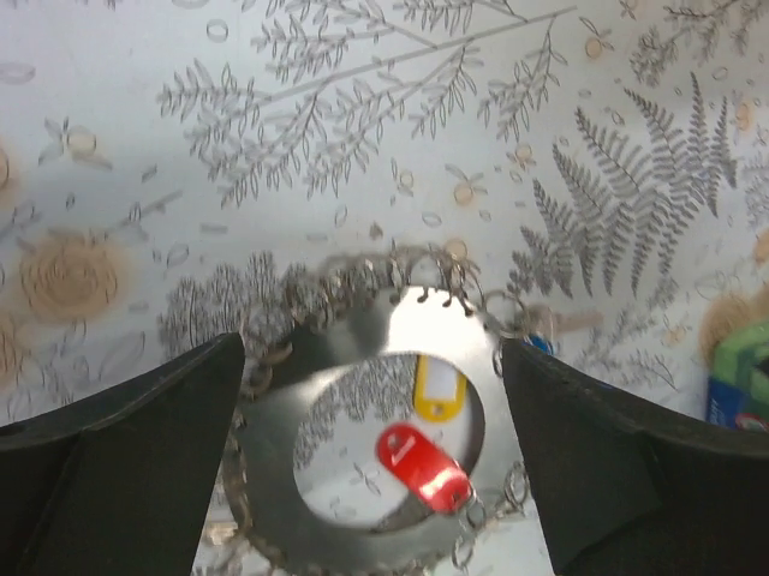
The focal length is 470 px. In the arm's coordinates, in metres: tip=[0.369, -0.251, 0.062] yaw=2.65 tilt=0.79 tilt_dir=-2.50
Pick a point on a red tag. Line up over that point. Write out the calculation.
Red tag: pixel (415, 461)
Spot straight below the gripper: (331, 320)
Offset right in the picture ≈ 0.037 m
Offset up in the picture ≈ -0.067 m
Picture right, in the arm's axes = (cos(yaw), sin(yaw)) = (cos(2.65), sin(2.65)) = (-0.882, 0.472)
Picture up, in the arm's axes = (-sin(yaw), cos(yaw)) = (-0.472, -0.882)
Move = offset right × picture right + offset up × picture up = 0.037 × (-0.882, 0.472) + (-0.067) × (-0.472, -0.882) = (-0.001, 0.077) m
Goal = tip + move = (0.369, -0.251) + (-0.001, 0.077) = (0.368, -0.174) m
Distance to move = √((-0.001)² + 0.077²) = 0.077 m
Already lined up (within 0.02 m)? 0.077 ≥ 0.02, so no
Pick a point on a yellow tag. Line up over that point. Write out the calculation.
Yellow tag: pixel (441, 384)
Spot straight below the gripper: (331, 320)
Offset right in the picture ≈ 0.051 m
Offset up in the picture ≈ -0.034 m
Picture right, in the arm's axes = (cos(yaw), sin(yaw)) = (cos(2.65), sin(2.65)) = (-0.882, 0.472)
Picture up, in the arm's axes = (-sin(yaw), cos(yaw)) = (-0.472, -0.882)
Move = offset right × picture right + offset up × picture up = 0.051 × (-0.882, 0.472) + (-0.034) × (-0.472, -0.882) = (-0.029, 0.054) m
Goal = tip + move = (0.369, -0.251) + (-0.029, 0.054) = (0.340, -0.197) m
Distance to move = √((-0.029)² + 0.054²) = 0.061 m
Already lined up (within 0.02 m)? 0.061 ≥ 0.02, so no
